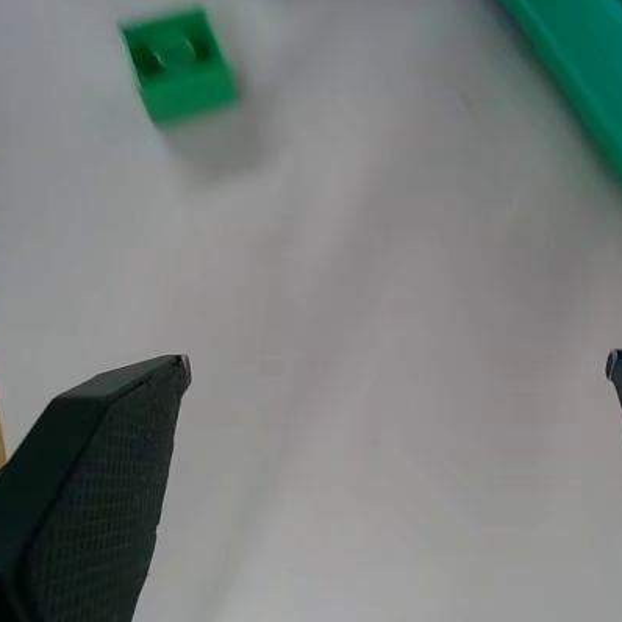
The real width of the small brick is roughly 3.2 centimetres.
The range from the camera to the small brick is 22.6 centimetres.
